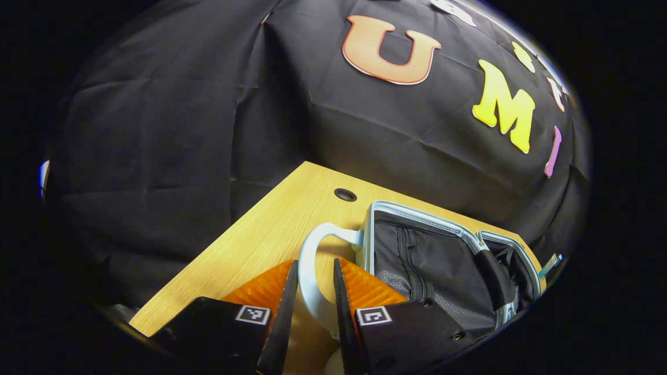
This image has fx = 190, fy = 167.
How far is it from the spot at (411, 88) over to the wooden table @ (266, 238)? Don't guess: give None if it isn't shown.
roughly 19.7 inches
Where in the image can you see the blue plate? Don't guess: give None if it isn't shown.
None
